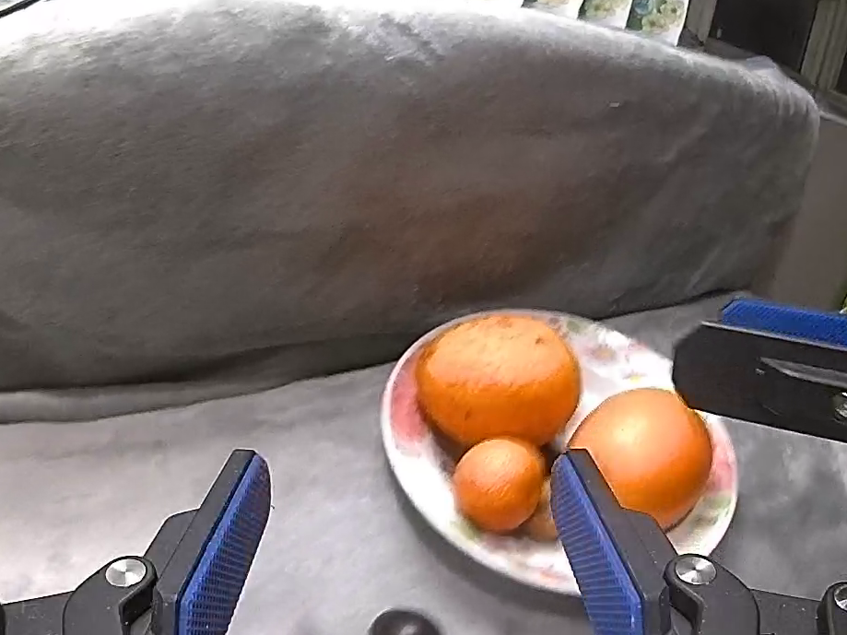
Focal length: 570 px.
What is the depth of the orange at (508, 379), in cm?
24.6
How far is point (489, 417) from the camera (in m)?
0.227
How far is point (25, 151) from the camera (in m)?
0.172
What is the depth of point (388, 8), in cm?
22.1
